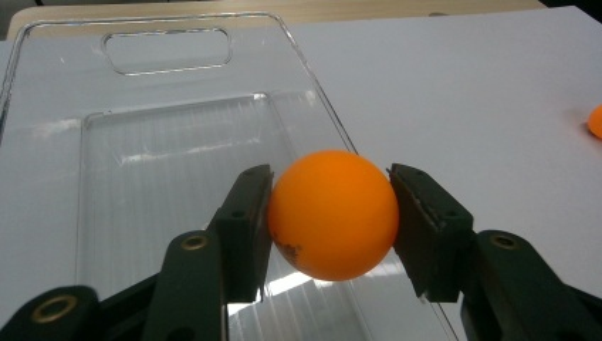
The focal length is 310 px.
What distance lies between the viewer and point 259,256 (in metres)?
0.078

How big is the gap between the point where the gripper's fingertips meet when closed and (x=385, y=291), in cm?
11.9

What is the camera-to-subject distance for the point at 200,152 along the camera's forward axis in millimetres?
240

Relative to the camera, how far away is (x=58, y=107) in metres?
0.245

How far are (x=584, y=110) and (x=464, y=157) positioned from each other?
0.194m

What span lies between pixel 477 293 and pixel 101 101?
11.40 inches

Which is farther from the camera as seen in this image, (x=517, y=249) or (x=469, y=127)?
(x=469, y=127)

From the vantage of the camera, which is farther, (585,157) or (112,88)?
(585,157)

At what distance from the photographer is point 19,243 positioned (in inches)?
7.31

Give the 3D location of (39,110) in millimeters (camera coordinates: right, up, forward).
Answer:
(-207, 48, 241)

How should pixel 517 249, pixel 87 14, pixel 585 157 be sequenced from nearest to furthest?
pixel 517 249 → pixel 585 157 → pixel 87 14

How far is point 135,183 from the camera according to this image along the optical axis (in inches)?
8.57

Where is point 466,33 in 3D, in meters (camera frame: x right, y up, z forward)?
(0.220, 0.183, 0.407)

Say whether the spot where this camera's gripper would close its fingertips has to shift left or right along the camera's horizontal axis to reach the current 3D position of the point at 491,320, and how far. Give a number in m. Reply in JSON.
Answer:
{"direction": "right", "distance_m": 0.029}

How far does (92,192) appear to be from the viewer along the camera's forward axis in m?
0.210

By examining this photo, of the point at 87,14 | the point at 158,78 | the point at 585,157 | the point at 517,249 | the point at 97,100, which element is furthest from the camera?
the point at 87,14

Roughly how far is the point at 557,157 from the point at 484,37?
19.9cm

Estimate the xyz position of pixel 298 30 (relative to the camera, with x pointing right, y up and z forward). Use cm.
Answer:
(-0.3, 16.1, 35.3)

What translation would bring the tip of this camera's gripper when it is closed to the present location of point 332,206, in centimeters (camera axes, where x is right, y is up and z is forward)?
(-0.1, -0.2, -3.4)

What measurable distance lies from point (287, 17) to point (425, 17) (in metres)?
0.185

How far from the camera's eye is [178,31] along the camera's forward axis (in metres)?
0.213

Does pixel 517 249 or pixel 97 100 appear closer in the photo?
pixel 517 249

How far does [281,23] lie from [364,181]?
0.582ft

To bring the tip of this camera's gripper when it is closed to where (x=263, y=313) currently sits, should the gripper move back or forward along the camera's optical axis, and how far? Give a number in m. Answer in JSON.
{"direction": "forward", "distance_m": 0.068}

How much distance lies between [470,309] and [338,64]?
29.7 cm

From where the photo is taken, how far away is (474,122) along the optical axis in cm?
30.7

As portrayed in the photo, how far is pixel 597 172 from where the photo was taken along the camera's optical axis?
0.956ft
